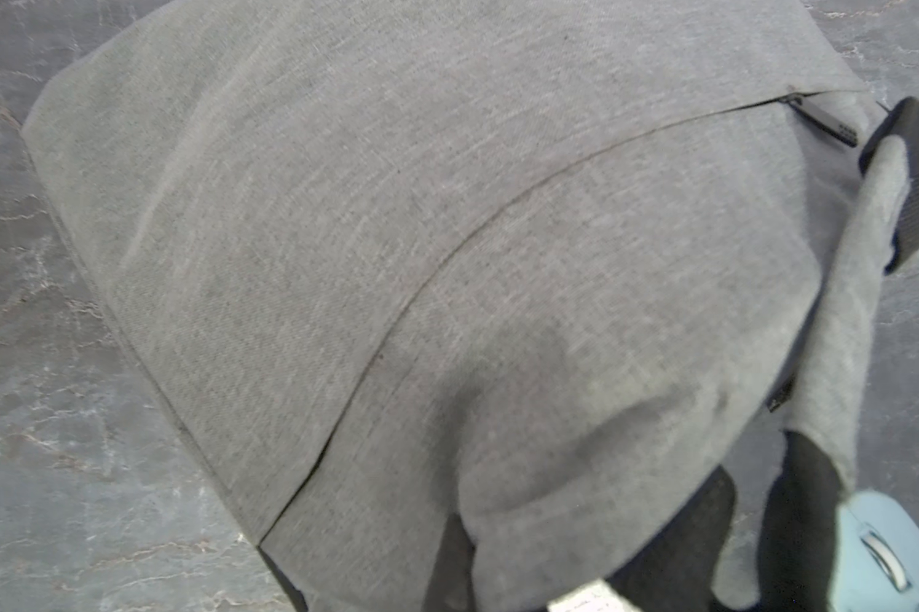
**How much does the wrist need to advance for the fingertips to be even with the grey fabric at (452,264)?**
3.1 cm.

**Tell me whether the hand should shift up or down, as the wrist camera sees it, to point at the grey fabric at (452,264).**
Up.

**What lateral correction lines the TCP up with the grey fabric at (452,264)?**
Left: 0.4 cm.

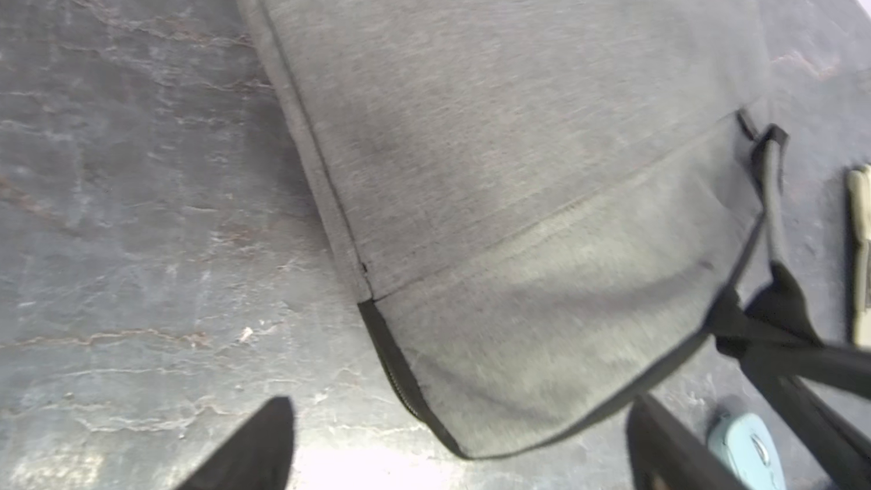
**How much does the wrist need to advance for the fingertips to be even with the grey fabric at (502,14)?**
12.0 cm.

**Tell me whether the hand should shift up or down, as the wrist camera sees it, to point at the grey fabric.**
Up.

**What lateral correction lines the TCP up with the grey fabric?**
Right: 2.4 cm.

